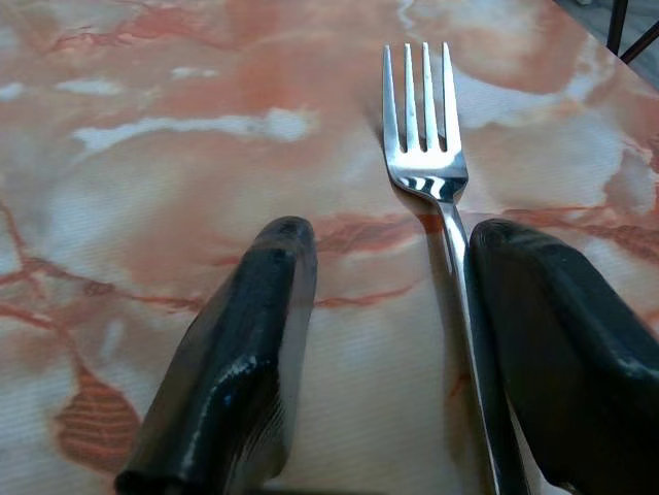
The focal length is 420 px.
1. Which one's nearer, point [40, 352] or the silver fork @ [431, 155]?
point [40, 352]
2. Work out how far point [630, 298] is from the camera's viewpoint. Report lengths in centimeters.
10.0
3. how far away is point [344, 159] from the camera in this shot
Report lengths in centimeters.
12.7
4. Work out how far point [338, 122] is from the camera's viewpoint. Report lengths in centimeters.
13.7
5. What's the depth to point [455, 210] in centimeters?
11.4
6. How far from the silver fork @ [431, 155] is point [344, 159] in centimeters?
2.6
